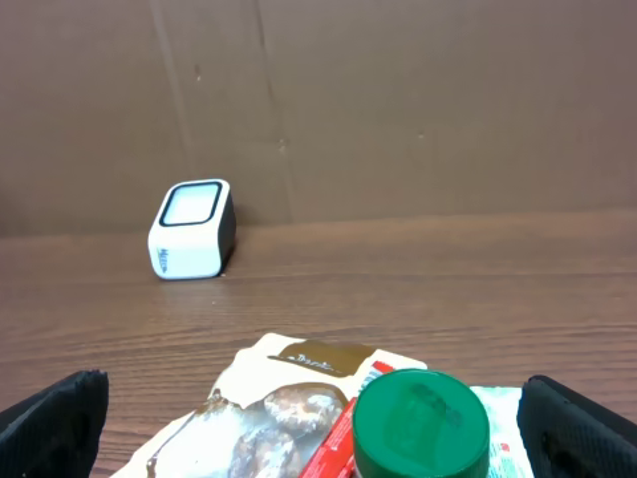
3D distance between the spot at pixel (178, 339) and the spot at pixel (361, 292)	193 millimetres.
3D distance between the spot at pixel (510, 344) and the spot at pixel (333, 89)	380 millimetres.
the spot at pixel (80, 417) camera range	85 millimetres.
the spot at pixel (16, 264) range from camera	641 millimetres.
